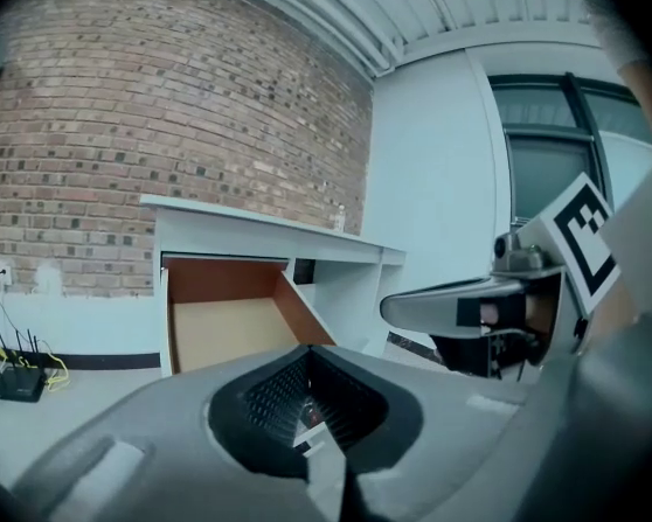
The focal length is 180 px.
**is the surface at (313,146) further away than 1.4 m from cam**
No.

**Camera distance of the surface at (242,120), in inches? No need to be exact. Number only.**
28

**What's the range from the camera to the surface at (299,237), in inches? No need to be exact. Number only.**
19

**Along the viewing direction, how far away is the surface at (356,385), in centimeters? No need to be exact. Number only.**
7

